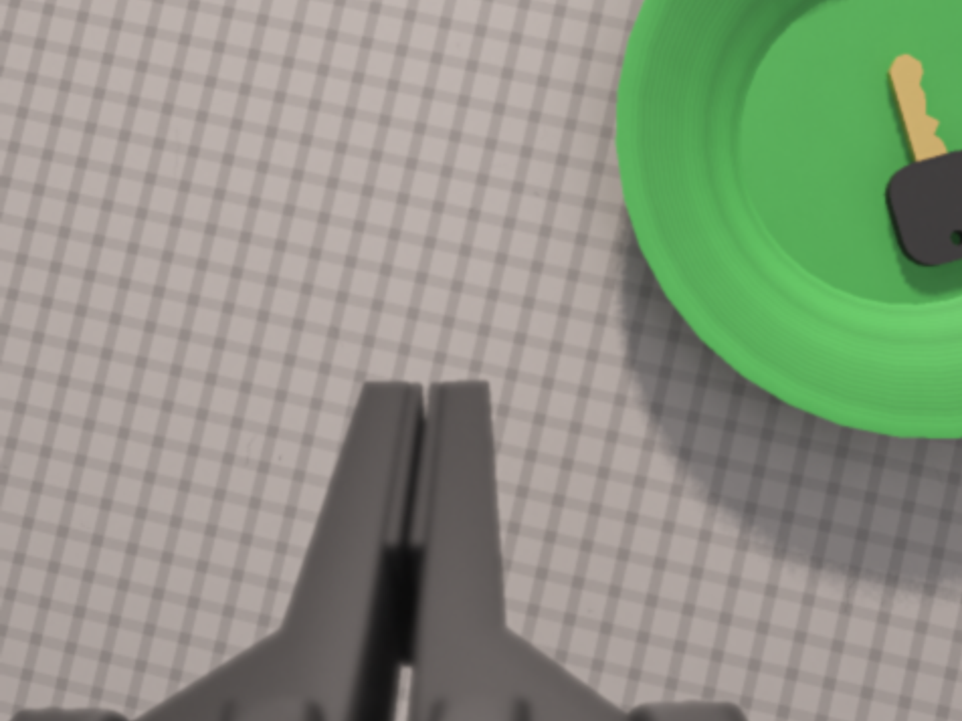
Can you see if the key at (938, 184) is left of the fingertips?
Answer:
no
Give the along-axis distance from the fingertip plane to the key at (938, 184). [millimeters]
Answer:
Still 116 mm.
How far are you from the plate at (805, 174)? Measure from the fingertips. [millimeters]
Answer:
approx 150 mm
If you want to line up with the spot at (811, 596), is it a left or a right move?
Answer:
Right for the spot at (811, 596).
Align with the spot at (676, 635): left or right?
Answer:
That's right.
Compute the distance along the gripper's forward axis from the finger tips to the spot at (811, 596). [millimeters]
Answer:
It's 59 mm.
